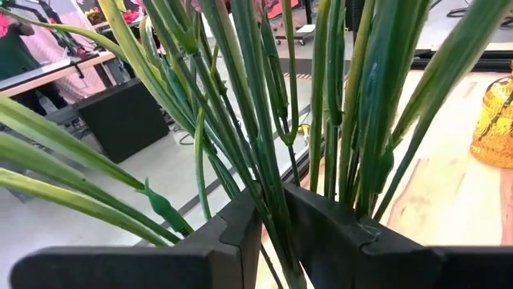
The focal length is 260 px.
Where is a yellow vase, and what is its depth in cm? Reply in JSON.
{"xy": [492, 139], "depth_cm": 33.2}
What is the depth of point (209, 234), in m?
0.063
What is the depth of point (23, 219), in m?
1.946
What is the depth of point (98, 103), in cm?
204.8
